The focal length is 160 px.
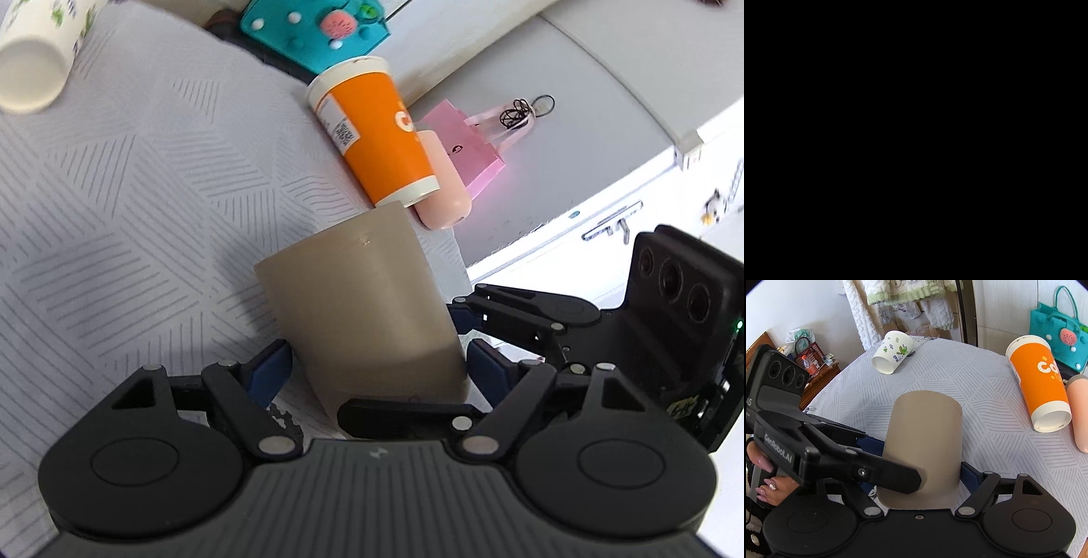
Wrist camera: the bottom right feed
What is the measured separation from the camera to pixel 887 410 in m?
0.256

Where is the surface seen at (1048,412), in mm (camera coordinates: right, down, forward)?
(148, -20, 137)

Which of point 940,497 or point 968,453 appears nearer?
point 940,497

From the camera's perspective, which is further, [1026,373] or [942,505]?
[1026,373]

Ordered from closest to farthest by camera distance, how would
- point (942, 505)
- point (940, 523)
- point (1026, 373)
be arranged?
point (940, 523), point (942, 505), point (1026, 373)

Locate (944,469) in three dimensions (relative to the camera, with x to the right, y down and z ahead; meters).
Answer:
(0.018, 0.028, 0.109)

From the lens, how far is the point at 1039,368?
0.153 m

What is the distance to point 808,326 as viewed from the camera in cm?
82.5

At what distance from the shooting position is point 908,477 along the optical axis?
9.7cm

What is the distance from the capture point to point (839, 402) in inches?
11.96

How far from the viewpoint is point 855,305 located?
0.622 m

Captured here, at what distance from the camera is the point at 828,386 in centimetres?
35.5

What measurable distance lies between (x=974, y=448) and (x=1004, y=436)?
0.151 ft

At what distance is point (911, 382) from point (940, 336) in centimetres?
94.0

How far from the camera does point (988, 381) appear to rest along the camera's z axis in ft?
0.794

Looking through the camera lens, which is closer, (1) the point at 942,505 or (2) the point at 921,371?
(1) the point at 942,505

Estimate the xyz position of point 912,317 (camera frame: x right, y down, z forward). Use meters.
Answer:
(-0.054, -0.921, 1.082)

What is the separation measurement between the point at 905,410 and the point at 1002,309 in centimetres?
87.7

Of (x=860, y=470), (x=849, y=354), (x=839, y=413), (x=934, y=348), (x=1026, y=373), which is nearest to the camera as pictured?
(x=860, y=470)

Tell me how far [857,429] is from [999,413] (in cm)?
19.1

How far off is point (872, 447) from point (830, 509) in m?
0.130

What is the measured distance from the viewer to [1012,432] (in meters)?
0.185

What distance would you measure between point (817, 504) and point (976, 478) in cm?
9.4
